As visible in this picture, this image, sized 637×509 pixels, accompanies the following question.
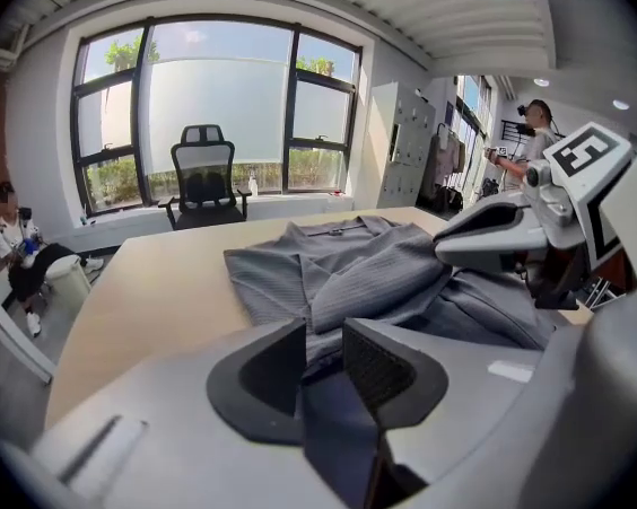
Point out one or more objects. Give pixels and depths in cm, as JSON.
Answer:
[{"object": "shirt", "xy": [336, 263], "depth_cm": 27.4}]

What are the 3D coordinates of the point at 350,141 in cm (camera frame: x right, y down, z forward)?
(44.6, -155.4, 202.8)

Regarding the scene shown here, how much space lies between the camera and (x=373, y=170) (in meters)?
1.834

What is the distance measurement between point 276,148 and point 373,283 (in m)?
2.134

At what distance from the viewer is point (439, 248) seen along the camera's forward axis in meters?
0.141

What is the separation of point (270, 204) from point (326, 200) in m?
0.710

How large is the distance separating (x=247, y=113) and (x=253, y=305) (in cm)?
213.2

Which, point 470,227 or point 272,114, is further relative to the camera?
point 272,114

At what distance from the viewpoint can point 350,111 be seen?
1.800 meters

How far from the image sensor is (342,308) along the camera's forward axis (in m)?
0.165

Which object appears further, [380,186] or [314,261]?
[380,186]

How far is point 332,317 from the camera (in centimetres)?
16.5

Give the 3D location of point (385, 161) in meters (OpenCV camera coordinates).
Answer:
(0.748, -1.017, 1.643)

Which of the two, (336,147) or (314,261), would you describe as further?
(336,147)

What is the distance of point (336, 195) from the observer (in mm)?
1948

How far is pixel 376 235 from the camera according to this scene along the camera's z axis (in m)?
0.378

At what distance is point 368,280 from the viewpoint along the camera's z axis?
6.77 inches

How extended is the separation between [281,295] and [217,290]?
0.088 m
